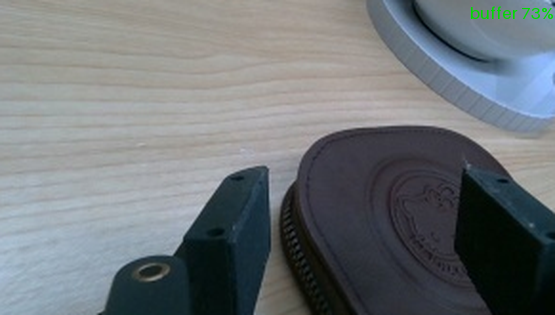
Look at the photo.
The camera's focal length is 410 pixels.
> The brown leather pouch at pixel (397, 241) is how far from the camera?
13 cm.
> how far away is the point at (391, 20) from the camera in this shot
26 cm.
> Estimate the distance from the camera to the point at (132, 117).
15 cm.
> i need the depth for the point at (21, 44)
16 cm.
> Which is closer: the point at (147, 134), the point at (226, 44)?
The point at (147, 134).
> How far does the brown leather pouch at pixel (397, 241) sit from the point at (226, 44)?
13 cm.
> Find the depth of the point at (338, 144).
15 cm.
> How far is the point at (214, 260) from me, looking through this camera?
7 cm.
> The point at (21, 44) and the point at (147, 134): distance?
5 cm.
